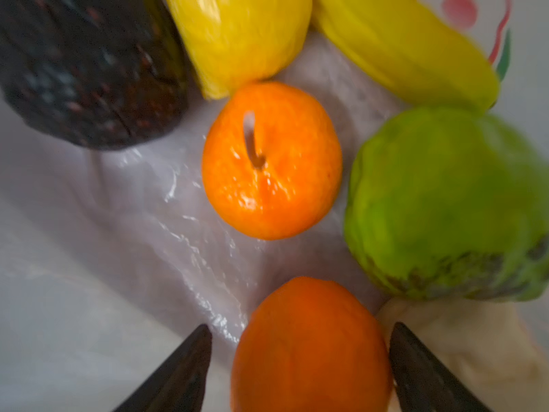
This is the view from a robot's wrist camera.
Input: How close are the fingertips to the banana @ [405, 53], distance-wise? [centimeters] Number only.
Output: 12.0
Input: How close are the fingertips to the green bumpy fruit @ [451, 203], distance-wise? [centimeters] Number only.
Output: 7.3
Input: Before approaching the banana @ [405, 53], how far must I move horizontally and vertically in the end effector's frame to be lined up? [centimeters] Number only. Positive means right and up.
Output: 4.6, 9.7
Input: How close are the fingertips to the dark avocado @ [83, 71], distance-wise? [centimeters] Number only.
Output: 10.8
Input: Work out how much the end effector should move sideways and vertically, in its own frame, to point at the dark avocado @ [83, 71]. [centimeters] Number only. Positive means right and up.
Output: -6.0, 8.9
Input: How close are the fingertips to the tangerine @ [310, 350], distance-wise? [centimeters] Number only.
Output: 1.4
